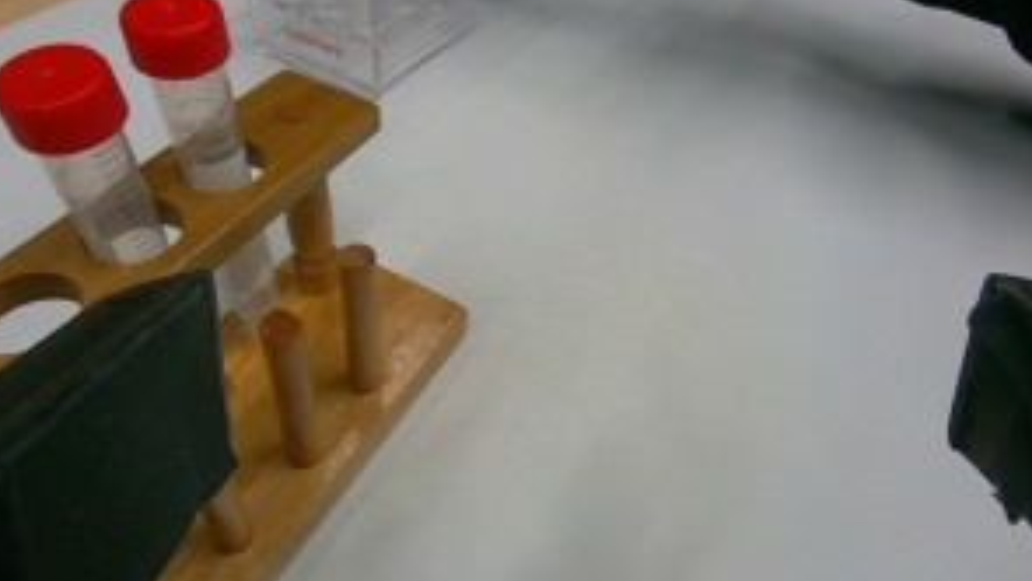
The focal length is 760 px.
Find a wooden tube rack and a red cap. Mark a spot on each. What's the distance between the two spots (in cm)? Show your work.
Wooden tube rack: pixel (302, 120), depth ≈ 21.2 cm
Red cap: pixel (57, 89), depth ≈ 13.7 cm
Gap in the image plane ≈ 2.5 cm
Depth gap = 21.2 − 13.7 = 7.5 cm
Straight-line distance = √(gap in the image plane² + depth gap²) = √(2.5² + 7.5²) = 7.9 cm
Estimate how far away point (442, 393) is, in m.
0.257
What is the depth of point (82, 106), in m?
0.138
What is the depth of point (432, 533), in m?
0.223
